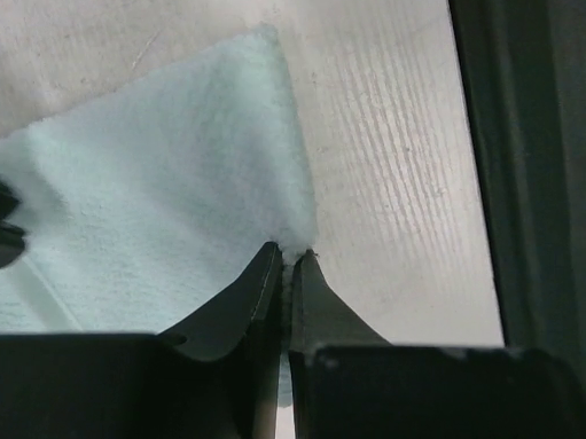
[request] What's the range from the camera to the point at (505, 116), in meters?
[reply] 0.191 m
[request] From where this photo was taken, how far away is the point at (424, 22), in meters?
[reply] 0.180 m
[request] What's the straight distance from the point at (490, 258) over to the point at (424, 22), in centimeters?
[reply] 11.0 cm
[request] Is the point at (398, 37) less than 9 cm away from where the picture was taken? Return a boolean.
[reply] false
